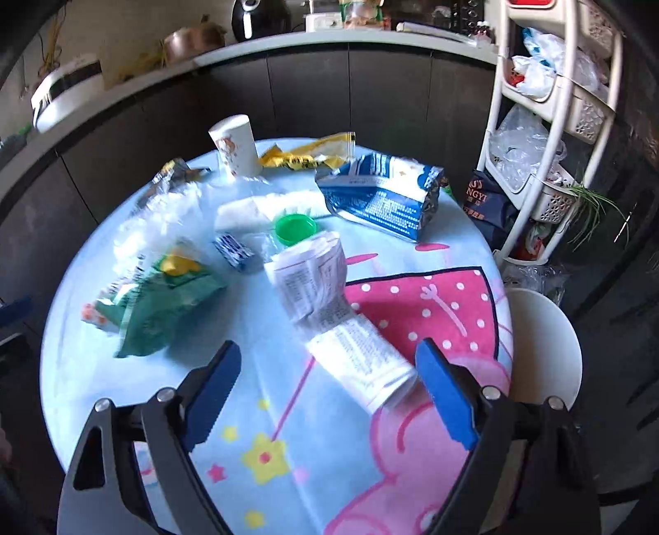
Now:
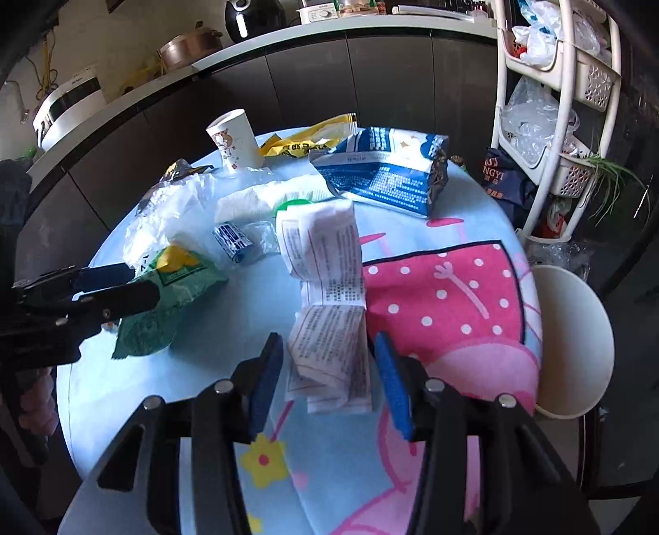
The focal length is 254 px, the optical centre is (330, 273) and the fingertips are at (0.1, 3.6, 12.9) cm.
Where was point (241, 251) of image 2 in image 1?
[244, 261]
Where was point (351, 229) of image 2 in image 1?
[341, 259]
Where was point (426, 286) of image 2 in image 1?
[413, 305]
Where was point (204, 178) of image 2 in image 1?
[202, 189]
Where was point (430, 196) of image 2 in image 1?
[421, 222]
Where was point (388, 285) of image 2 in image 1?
[379, 302]
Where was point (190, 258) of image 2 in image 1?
[193, 264]
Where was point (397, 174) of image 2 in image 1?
[393, 200]
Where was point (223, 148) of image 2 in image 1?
[225, 154]
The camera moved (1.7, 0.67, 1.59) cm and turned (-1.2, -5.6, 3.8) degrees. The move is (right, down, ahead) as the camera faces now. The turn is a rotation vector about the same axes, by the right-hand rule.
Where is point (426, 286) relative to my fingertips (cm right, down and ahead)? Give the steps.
In image 1: (413, 305)
Lens distortion: small
Corrected for the turn = (413, 305) rotated by (1.2, 5.6, -3.8) degrees = (443, 294)
Parallax in x = 443 - 426 = 17 px
Pixels from centre = 443 - 330 = 113 px
Depth = (focal length * move right - pixels from centre * move ahead) / parallax = (254 * 1.7 - 113 * 1.59) / 17 = (431.8 - 179.67) / 17 = 252.13 / 17 = 14.8 cm
Right of the camera: about 5.9 cm
Down from the camera: about 0.8 cm
From the fingertips = (right, down, depth) - fingertips = (5.9, 0.8, 14.8) - (0.1, 3.6, 12.9) = (5.8, -2.8, 1.9) cm
Between the fingers? no
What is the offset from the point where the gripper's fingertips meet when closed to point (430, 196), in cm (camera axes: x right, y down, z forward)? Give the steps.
In image 1: (421, 222)
Lens distortion: too large to triangulate
Depth: about 17.9 cm
Right of the camera: about 7.8 cm
Down from the camera: about -6.0 cm
From the fingertips = (right, down, depth) - fingertips = (7.8, -6.0, 17.9) - (0.1, 3.6, 12.9) = (7.7, -9.6, 5.0) cm
Between the fingers? no
